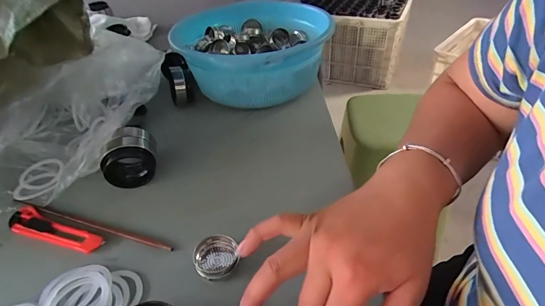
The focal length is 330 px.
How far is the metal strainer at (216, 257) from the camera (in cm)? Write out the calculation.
Endpoints: (192, 258), (240, 258)
Actual span ≈ 4.9 cm
Span in pixels = 240 − 192 = 48 px
Distance = focal length × actual span ÷ span in pixels = 330 × 4.9 ÷ 48 = 33.7 cm
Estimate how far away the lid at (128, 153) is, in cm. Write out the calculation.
Endpoints: (128, 126), (128, 188)
Actual span ≈ 8.4 cm
Span in pixels = 188 − 126 = 62 px
Distance = focal length × actual span ÷ span in pixels = 330 × 8.4 ÷ 62 = 44.7 cm
